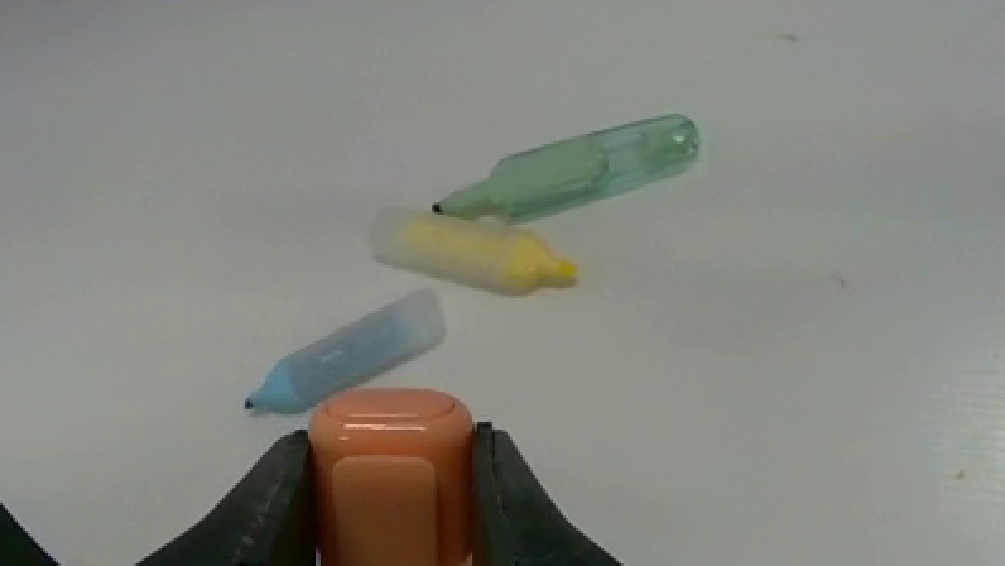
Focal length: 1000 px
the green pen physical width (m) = 0.03
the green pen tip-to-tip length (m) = 0.11
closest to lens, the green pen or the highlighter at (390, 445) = highlighter
